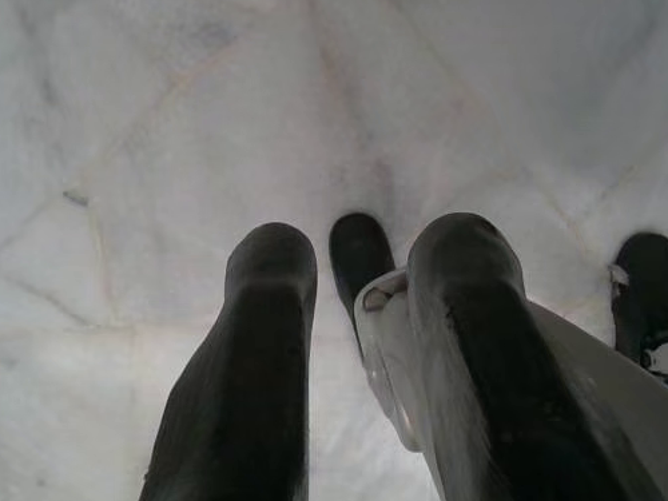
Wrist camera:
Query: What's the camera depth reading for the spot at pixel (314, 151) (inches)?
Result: ~23.9 in
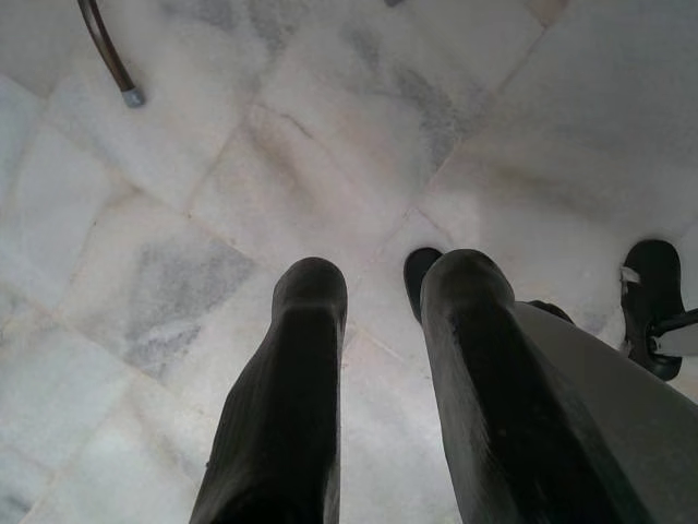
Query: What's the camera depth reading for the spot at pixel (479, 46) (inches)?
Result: ~23.5 in
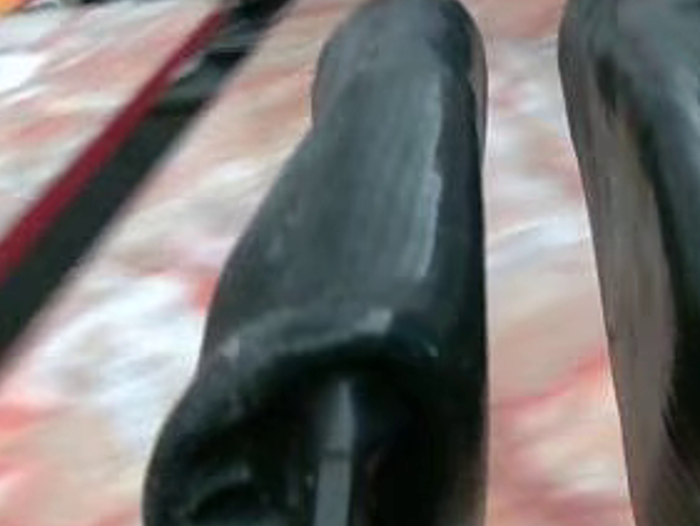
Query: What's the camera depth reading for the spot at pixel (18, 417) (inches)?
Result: ~17.1 in
